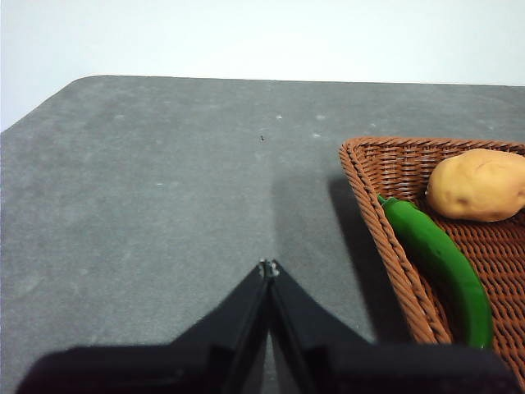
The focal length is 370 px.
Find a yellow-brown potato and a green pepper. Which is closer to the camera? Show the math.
Yellow-brown potato: at (477, 185), depth ≈ 30.9 cm
Green pepper: at (439, 263), depth ≈ 26.2 cm
Compare the depths: 26.2 < 30.9
Closer to the camera: green pepper
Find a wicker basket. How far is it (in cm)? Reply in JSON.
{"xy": [369, 185], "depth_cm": 29.1}
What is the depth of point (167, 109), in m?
0.58
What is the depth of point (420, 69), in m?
0.75
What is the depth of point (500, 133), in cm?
55.7
